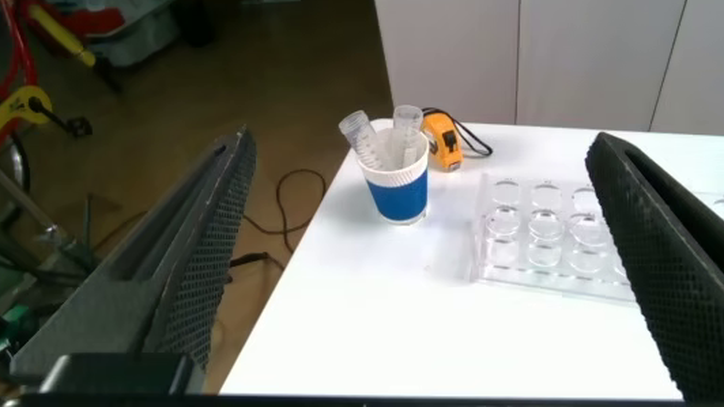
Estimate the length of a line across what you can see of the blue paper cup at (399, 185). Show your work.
Actual span ≈ 6.1 cm
Opposite edges: (373, 196), (426, 174)
Span in the image = √((426 − 373)² + (196 − 174)²) = 57 px
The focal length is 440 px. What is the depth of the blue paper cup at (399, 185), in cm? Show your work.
Depth = focal length × actual span / span in the image = 440 × 6.1 / 57 = 47.1 cm
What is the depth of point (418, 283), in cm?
44.1
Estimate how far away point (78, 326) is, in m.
0.065
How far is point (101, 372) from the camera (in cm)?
5.9
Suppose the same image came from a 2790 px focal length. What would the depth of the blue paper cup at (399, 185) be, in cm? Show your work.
Depth = focal length × actual span / span in the image = 2790 × 6.1 / 57 = 298.6 cm
